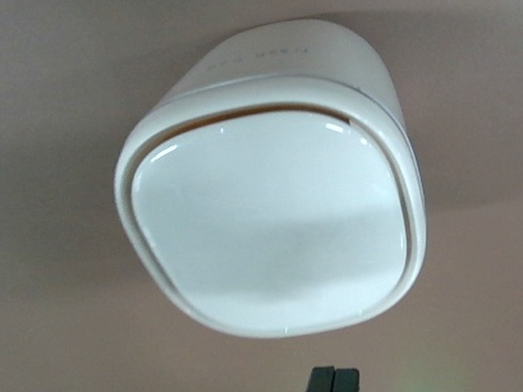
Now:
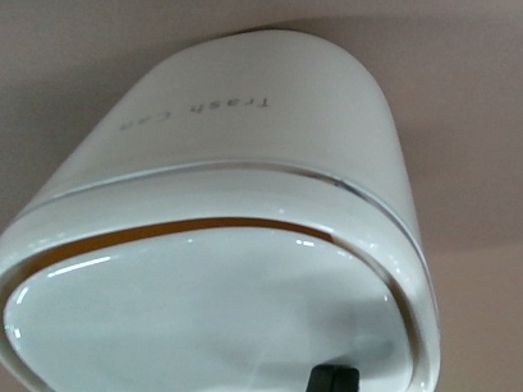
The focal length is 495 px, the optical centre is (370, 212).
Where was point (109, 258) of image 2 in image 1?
[211, 131]
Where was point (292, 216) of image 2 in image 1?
[329, 104]
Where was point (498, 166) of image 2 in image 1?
[479, 134]
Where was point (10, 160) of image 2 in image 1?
[97, 122]
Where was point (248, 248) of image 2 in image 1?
[300, 126]
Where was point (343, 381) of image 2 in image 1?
on the gripper
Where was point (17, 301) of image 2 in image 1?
[145, 166]
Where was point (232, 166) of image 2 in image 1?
[290, 77]
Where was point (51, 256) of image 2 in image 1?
[173, 131]
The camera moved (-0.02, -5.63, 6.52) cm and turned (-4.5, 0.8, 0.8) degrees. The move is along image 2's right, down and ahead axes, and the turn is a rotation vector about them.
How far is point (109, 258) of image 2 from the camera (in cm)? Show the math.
Same point in image 1: (211, 131)
Lens distortion: small
Without the rotation = (211, 131) rotated by (4.5, -0.8, -0.8) degrees = (199, 92)
Parallax in y = 92 - 258 = -166 px
Pixels from centre = 92 - 212 = -120 px
Depth = (focal length * move down - pixels from centre * move ahead) / parallax = (495 * (-5.63) - (-120) * 6.52) / (-166) = (-2786.85 - (-782.4)) / (-166) = -2004.45 / (-166) = 12.1 cm
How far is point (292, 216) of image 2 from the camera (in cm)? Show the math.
Same point in image 1: (329, 104)
Lens distortion: small
Without the rotation = (329, 104) rotated by (4.5, -0.8, -0.8) degrees = (319, 63)
Parallax in y = 63 - 216 = -153 px
Pixels from centre = 63 - 212 = -149 px
Depth = (focal length * move down - pixels from centre * move ahead) / parallax = (495 * (-5.63) - (-149) * 6.52) / (-153) = (-2786.85 - (-971.48)) / (-153) = -1815.37 / (-153) = 11.9 cm
